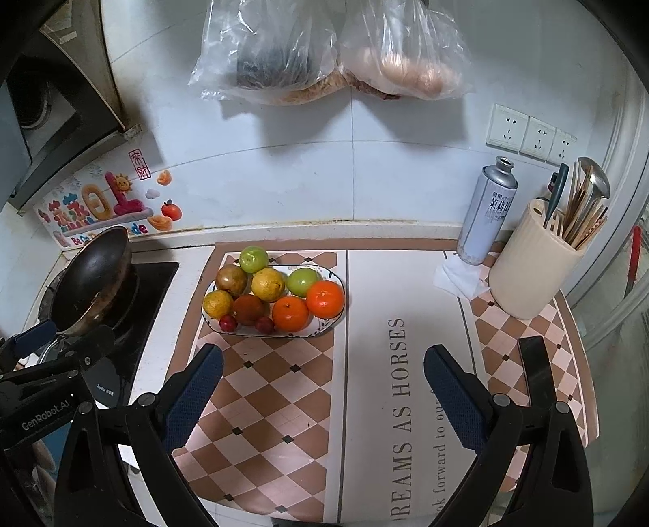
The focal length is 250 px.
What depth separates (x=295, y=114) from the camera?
367 mm

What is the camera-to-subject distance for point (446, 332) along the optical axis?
41.1 cm

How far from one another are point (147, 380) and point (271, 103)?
0.557 meters

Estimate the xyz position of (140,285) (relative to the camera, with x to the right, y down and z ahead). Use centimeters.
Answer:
(-48.4, 2.9, 53.5)

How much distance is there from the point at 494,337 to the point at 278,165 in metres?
0.537

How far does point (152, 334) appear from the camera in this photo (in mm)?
449

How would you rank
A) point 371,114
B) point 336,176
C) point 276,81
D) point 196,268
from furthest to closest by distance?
point 196,268
point 336,176
point 371,114
point 276,81

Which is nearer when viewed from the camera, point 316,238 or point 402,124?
point 402,124

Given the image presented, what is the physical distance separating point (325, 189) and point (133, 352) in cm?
55.0

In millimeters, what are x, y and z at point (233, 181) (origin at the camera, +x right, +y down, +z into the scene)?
(-191, -198, 480)

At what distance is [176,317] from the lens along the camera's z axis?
474 millimetres

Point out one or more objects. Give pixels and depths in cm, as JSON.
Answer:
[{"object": "oval plate", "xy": [325, 322], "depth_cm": 42.9}]

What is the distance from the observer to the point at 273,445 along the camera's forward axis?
0.313 metres

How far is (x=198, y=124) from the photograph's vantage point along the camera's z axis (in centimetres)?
36.9

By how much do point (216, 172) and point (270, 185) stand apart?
0.399 ft

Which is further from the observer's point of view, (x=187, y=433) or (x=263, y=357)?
(x=263, y=357)

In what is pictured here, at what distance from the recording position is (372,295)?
1.564 feet

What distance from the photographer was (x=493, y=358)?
364 mm
